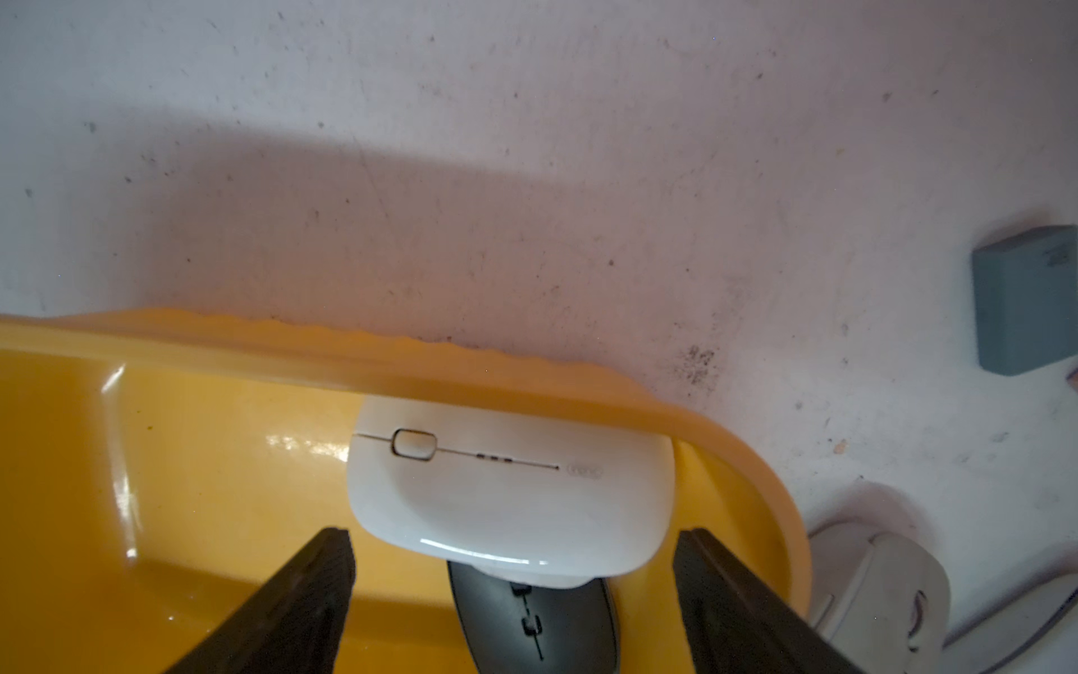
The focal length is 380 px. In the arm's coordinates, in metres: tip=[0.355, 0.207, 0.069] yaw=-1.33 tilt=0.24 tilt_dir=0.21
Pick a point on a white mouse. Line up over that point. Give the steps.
White mouse: at (540, 499)
Spot straight below the gripper: (529, 523)
Error right in the image: about 0.003 m
Error up in the image: about 0.005 m
Image right, in the arm's axes = (cos(yaw), sin(yaw)) = (cos(-1.33), sin(-1.33)) = (0.238, -0.971)
Image up, in the arm's axes = (-sin(yaw), cos(yaw)) = (0.971, 0.238)
Move = error right * image right + error up * image up = 0.003 * (0.238, -0.971) + 0.005 * (0.971, 0.238) = (0.006, -0.002) m
Target = tip + move = (0.355, 0.207) + (0.006, -0.002) = (0.361, 0.205) m
Distance to move = sqrt(0.006^2 + (-0.002)^2) = 0.006 m
Lined up already (within 0.02 m)? 0.006 < 0.02, so yes
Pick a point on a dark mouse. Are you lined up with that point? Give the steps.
Dark mouse: at (529, 628)
Spot straight below the gripper: (529, 523)
Error right in the image: about 0.001 m
Error up in the image: about -0.052 m
Image right, in the arm's axes = (cos(yaw), sin(yaw)) = (cos(-1.33), sin(-1.33)) = (0.238, -0.971)
Image up, in the arm's axes = (-sin(yaw), cos(yaw)) = (0.971, 0.238)
Move = error right * image right + error up * image up = 0.001 * (0.238, -0.971) + (-0.052) * (0.971, 0.238) = (-0.050, -0.013) m
Target = tip + move = (0.355, 0.207) + (-0.050, -0.013) = (0.305, 0.194) m
Distance to move = sqrt((-0.050)^2 + (-0.013)^2) = 0.052 m
Lined up (within 0.02 m)? 0.052 >= 0.02, so no
